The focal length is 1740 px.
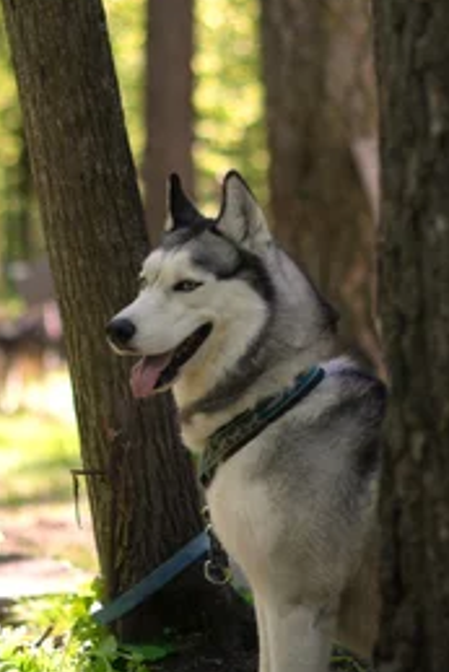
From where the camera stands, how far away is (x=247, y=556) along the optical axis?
4.78m

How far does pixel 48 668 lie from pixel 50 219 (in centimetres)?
166

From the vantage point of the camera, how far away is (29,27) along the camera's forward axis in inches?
246

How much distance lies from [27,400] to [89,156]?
1450 cm

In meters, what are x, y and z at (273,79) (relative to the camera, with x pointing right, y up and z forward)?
(0.30, 1.55, 10.51)

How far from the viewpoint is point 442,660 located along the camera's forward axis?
12.8 ft

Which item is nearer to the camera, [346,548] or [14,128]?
[346,548]

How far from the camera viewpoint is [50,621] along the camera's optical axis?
6654mm

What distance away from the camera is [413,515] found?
13.0 ft

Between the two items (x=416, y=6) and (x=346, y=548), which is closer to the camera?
(x=416, y=6)

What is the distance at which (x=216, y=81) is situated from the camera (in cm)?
3853

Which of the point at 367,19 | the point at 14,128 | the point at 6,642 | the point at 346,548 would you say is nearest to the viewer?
the point at 346,548

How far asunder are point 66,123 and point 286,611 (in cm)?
234

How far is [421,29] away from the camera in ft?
12.6

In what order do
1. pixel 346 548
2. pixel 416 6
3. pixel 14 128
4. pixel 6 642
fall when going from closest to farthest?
pixel 416 6
pixel 346 548
pixel 6 642
pixel 14 128

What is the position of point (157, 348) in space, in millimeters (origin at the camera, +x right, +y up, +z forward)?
(-193, -37, 4978)

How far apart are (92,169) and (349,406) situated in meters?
1.87

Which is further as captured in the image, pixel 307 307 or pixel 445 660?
pixel 307 307

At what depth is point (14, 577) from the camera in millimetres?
8845

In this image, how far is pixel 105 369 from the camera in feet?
21.3

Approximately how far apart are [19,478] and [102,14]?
27.2 feet

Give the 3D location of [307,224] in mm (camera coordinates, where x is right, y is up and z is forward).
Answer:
(498, 670, 10448)

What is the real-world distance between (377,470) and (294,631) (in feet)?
1.64
